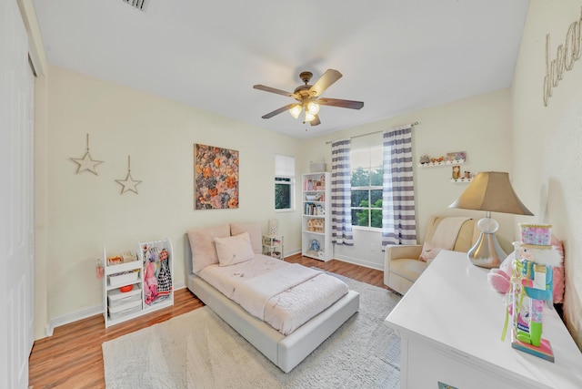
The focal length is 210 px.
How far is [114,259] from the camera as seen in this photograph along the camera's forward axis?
2.32 metres

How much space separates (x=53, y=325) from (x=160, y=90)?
2.67 m

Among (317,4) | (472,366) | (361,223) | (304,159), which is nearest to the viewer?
(472,366)

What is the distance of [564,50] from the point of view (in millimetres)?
938

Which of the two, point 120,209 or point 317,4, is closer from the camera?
point 317,4

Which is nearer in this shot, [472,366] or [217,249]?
[472,366]

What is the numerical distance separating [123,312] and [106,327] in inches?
6.3

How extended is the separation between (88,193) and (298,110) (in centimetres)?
239

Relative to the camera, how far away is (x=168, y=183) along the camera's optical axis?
2.83 m

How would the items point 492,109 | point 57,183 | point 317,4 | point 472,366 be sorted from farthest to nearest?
point 492,109 → point 57,183 → point 317,4 → point 472,366

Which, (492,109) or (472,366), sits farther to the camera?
(492,109)

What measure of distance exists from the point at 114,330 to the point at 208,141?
7.99 ft

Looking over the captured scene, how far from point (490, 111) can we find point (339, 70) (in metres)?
2.04

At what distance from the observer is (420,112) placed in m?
3.16

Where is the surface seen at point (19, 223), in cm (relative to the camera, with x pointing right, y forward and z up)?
(-156, 122, -17)

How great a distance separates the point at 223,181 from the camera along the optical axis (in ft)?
11.1

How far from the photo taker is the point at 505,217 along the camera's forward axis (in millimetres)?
2574

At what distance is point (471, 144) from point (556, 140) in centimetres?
210

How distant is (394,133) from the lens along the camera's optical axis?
3354mm

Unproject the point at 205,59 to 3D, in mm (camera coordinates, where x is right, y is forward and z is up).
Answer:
(-792, 1988, 1254)

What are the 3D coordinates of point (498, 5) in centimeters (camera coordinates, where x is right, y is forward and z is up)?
(140, 144, 127)

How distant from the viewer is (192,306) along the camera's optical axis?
8.16ft

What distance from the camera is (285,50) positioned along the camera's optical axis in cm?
185
